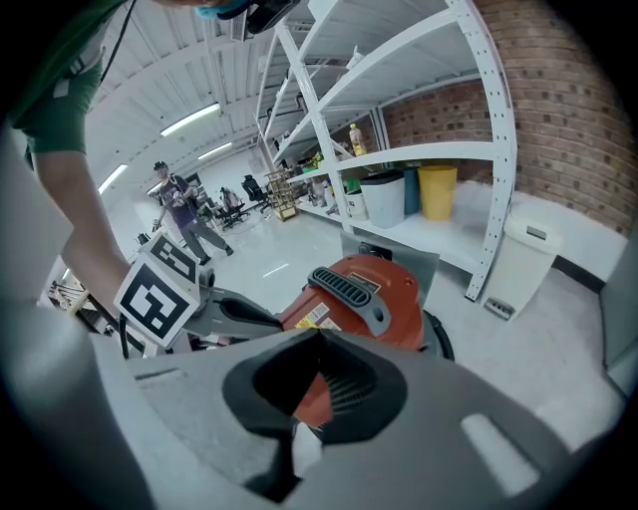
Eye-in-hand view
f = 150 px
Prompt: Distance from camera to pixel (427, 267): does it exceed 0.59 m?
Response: no

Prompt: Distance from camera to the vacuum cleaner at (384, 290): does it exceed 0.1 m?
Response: yes

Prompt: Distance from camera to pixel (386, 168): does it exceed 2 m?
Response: no

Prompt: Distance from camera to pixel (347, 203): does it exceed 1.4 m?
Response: no

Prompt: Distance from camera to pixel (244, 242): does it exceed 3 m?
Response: no

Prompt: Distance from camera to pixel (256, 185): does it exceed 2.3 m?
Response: yes

